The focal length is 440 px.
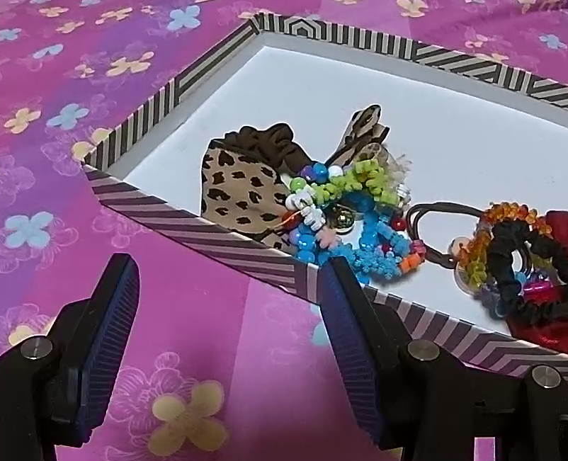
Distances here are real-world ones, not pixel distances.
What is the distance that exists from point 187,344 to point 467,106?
26.7 cm

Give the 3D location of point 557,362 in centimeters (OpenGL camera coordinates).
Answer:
(12.0, -6.1, -15.8)

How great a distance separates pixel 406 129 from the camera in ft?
0.99

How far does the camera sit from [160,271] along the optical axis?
23.6 centimetres

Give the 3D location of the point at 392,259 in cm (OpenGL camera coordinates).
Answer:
(5.4, -1.5, -21.5)

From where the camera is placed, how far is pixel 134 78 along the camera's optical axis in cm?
36.8

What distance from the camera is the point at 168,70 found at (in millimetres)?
373

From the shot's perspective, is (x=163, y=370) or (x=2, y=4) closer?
(x=163, y=370)

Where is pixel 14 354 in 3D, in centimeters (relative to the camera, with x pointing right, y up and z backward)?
(-5.2, -2.7, -7.2)

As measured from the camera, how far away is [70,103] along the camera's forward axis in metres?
0.35

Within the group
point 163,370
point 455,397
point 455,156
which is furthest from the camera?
point 455,156

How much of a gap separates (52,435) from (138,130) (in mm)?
241

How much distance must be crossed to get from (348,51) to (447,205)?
0.17m

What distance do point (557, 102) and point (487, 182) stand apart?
0.11 metres

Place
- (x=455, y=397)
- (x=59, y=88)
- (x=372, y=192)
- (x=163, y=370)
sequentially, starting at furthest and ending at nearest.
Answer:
(x=59, y=88) → (x=372, y=192) → (x=163, y=370) → (x=455, y=397)

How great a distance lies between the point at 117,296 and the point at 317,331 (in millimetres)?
130

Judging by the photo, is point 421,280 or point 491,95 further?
point 491,95

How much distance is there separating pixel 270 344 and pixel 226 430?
0.155 ft

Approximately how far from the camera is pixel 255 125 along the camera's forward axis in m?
0.31

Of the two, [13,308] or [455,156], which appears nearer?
[13,308]

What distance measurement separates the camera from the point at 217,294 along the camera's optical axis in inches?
8.90

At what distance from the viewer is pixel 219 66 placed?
13.06 inches

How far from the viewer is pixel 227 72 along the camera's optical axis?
13.52 inches
